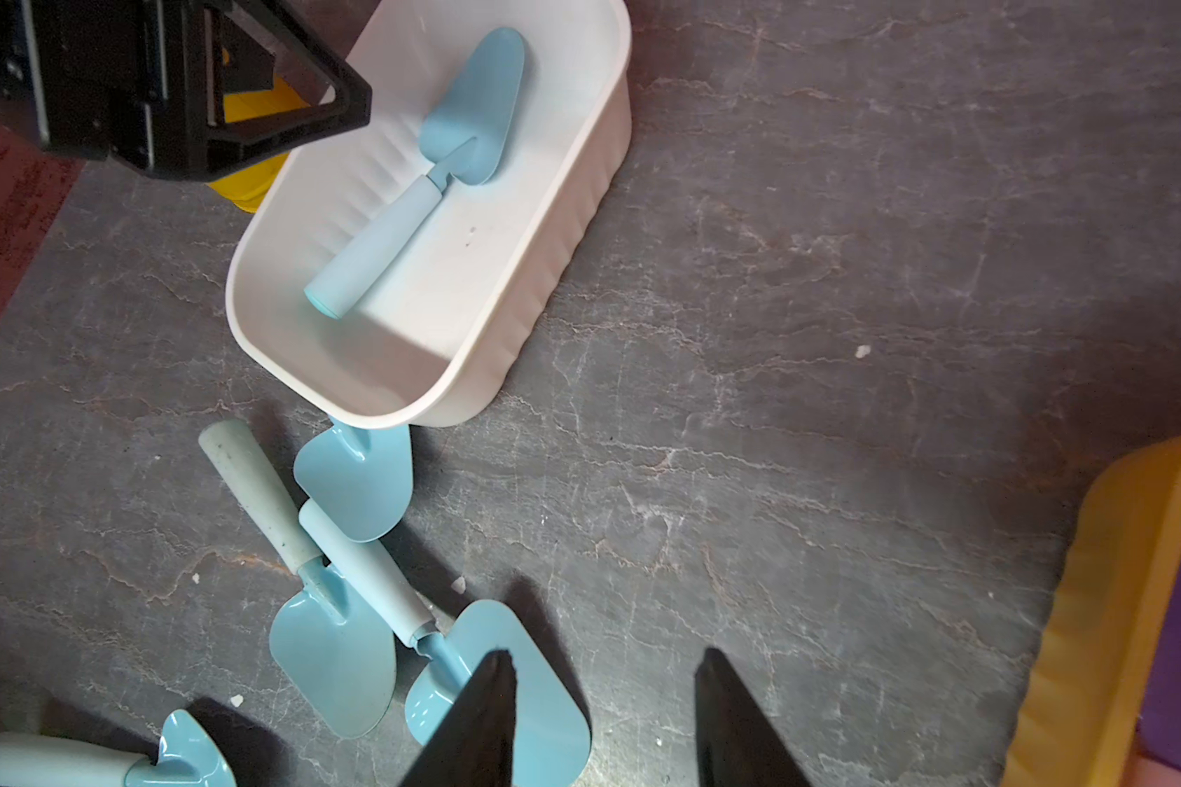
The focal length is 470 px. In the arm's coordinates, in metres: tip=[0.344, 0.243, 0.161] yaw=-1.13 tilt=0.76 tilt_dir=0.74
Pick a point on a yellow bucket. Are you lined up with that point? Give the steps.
Yellow bucket: at (1100, 640)
Going straight down, the gripper lands at: (680, 599)
Offset right in the image ≈ 0.140 m
Offset up in the image ≈ -0.003 m
Image right, in the arm's axes = (cos(yaw), sin(yaw)) = (cos(-1.13), sin(-1.13)) = (0.427, -0.904)
Image up, in the arm's axes = (-sin(yaw), cos(yaw)) = (0.904, 0.427)
Move = offset right * image right + offset up * image up = 0.140 * (0.427, -0.904) + (-0.003) * (0.904, 0.427) = (0.057, -0.128) m
New position = tip + move = (0.344, 0.243) + (0.057, -0.128) = (0.401, 0.115) m
Length of the move = sqrt(0.057^2 + (-0.128)^2) = 0.140 m
Lined up (within 0.02 m)? 0.140 >= 0.02, so no
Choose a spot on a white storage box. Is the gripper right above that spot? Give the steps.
White storage box: at (413, 360)
Going straight down, the gripper lands at: (680, 599)
Offset right in the image ≈ -0.162 m
Offset up in the image ≈ 0.128 m
Image right, in the arm's axes = (cos(yaw), sin(yaw)) = (cos(-1.13), sin(-1.13)) = (0.427, -0.904)
Image up, in the arm's axes = (-sin(yaw), cos(yaw)) = (0.904, 0.427)
Move = offset right * image right + offset up * image up = -0.162 * (0.427, -0.904) + 0.128 * (0.904, 0.427) = (0.047, 0.201) m
New position = tip + move = (0.344, 0.243) + (0.047, 0.201) = (0.391, 0.444) m
Length of the move = sqrt(0.047^2 + 0.201^2) = 0.206 m
Lined up (within 0.02 m)? 0.206 >= 0.02, so no
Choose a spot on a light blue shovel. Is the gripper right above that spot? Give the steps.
Light blue shovel: at (40, 762)
Going straight down, the gripper lands at: (680, 599)
Offset right in the image ≈ -0.377 m
Offset up in the image ≈ -0.095 m
Image right, in the arm's axes = (cos(yaw), sin(yaw)) = (cos(-1.13), sin(-1.13)) = (0.427, -0.904)
Image up, in the arm's axes = (-sin(yaw), cos(yaw)) = (0.904, 0.427)
Move = offset right * image right + offset up * image up = -0.377 * (0.427, -0.904) + (-0.095) * (0.904, 0.427) = (-0.247, 0.300) m
New position = tip + move = (0.344, 0.243) + (-0.247, 0.300) = (0.097, 0.543) m
Length of the move = sqrt((-0.247)^2 + 0.300^2) = 0.389 m
Lined up (within 0.02 m)? 0.389 >= 0.02, so no
